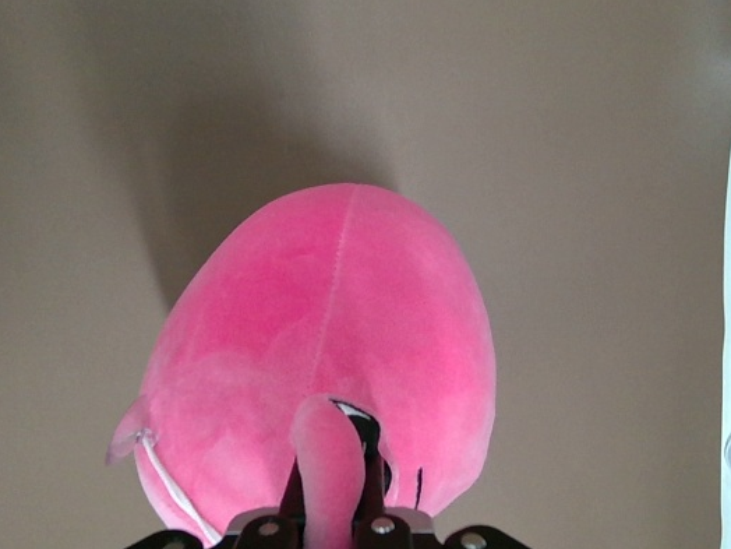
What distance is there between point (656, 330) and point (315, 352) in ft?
1.12

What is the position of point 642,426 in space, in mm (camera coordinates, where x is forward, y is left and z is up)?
(427, -224, -123)

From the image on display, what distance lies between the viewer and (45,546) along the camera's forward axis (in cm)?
38.2

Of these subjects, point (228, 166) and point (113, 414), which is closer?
point (228, 166)

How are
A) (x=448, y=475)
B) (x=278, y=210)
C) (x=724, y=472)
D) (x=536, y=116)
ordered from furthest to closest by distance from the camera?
1. (x=724, y=472)
2. (x=536, y=116)
3. (x=278, y=210)
4. (x=448, y=475)

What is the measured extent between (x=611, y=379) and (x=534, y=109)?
21.4 cm

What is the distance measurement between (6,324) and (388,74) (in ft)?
0.96

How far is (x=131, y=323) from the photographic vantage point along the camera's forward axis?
1.173ft

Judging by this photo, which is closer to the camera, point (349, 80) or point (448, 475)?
point (448, 475)

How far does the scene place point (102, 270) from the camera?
34.8 cm

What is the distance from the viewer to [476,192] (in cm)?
36.9

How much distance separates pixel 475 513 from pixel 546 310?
173mm

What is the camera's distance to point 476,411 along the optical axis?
18.6cm

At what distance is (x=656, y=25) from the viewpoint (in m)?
0.36

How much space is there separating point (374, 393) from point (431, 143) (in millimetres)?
234

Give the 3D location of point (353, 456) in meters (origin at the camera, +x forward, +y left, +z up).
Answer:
(0.133, 0.003, -0.045)

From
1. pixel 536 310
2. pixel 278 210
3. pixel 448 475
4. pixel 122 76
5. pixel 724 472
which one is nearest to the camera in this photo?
pixel 448 475

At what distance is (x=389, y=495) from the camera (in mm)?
153

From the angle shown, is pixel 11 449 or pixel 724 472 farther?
pixel 724 472

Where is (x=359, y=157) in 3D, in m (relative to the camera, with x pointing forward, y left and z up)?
(0.354, 0.004, 0.076)

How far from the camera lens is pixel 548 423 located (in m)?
0.41

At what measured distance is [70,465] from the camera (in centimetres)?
37.3

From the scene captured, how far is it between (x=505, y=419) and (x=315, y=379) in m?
0.28
